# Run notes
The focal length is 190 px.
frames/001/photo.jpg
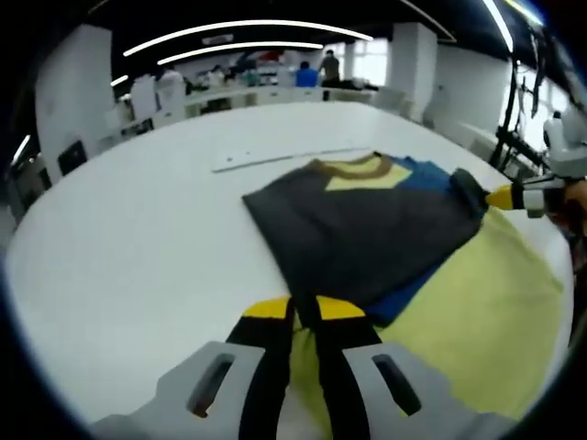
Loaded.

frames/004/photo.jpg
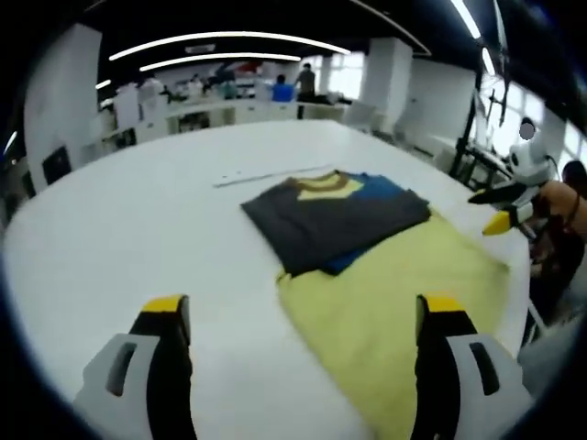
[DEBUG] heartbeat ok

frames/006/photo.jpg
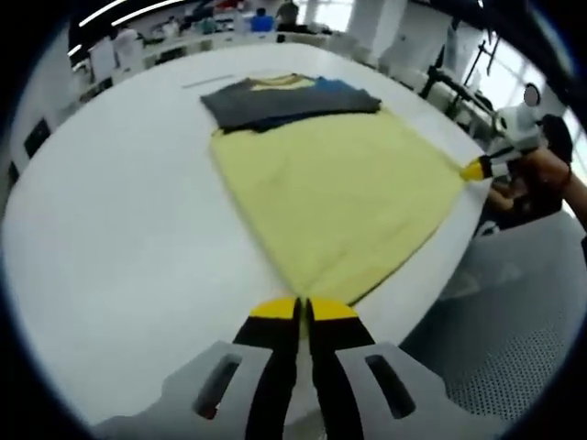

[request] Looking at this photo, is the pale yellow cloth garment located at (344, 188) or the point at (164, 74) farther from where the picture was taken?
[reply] point at (164, 74)
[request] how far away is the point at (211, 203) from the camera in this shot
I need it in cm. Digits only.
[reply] 16.5
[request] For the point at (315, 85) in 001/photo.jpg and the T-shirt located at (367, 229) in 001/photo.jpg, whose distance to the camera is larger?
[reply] point at (315, 85) in 001/photo.jpg
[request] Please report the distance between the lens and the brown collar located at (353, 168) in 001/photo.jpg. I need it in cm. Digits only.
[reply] 26.2
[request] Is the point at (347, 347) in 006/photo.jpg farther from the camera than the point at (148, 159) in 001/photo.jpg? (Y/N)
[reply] N
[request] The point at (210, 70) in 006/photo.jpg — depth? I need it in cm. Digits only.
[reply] 39.6
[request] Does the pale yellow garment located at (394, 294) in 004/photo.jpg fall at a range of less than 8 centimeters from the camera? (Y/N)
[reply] N
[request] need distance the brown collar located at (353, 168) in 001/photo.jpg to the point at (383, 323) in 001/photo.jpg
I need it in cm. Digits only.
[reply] 20.9
